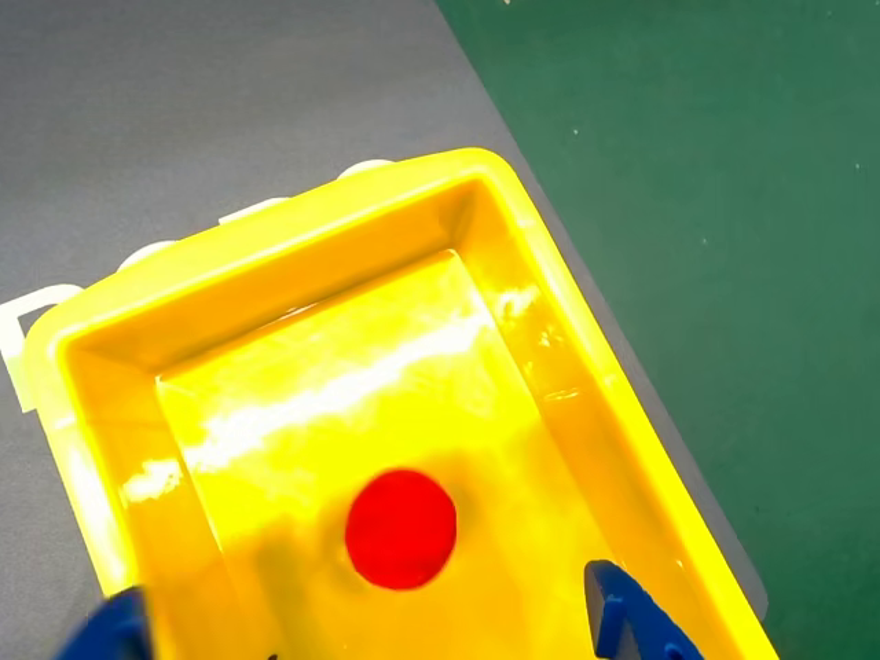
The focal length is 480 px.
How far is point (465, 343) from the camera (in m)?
0.204
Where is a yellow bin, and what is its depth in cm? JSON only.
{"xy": [392, 319], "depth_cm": 20.3}
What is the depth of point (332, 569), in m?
0.180
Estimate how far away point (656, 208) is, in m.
0.228
